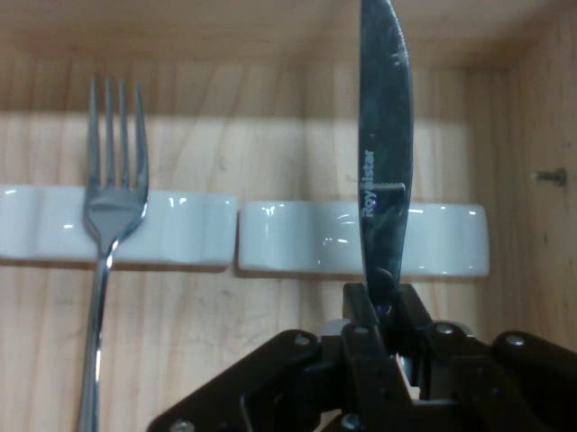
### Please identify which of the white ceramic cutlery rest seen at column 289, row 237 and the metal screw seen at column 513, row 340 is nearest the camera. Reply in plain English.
The metal screw is the nearer one.

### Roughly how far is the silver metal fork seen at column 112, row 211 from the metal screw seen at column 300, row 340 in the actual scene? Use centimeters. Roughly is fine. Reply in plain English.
~14 centimeters

